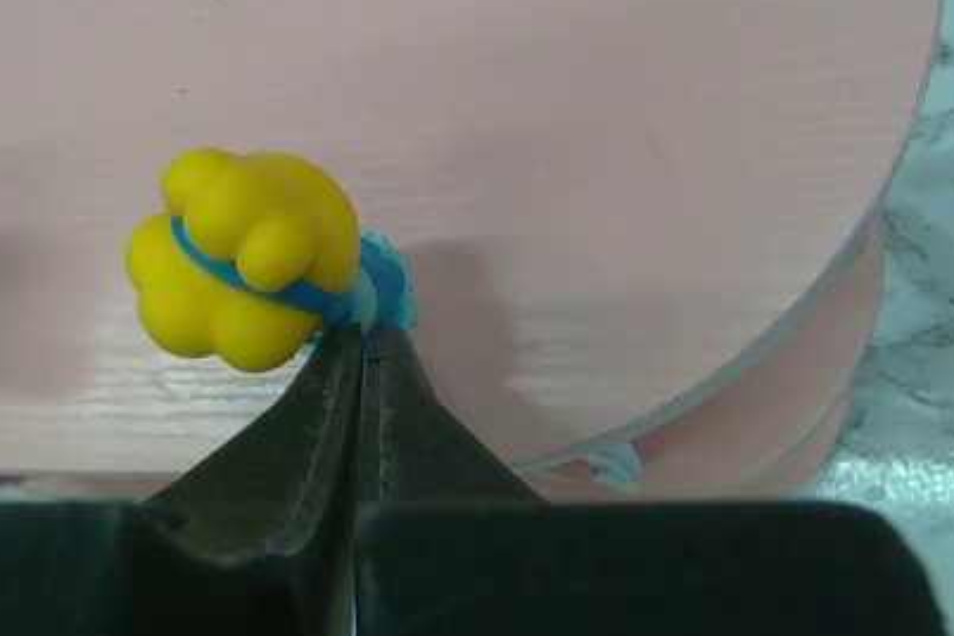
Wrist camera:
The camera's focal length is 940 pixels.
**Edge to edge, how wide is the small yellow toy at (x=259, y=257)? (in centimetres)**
3

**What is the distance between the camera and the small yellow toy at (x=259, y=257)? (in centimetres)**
11

